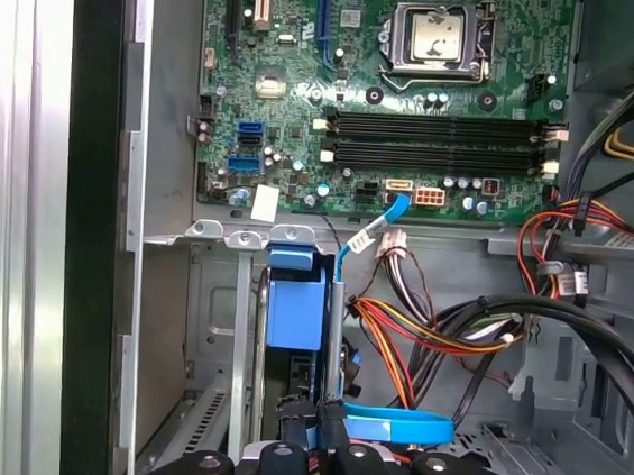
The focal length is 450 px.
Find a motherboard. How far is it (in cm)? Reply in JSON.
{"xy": [356, 91], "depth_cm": 30.4}
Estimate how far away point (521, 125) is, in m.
0.291
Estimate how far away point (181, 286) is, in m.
0.315
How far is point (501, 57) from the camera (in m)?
0.295
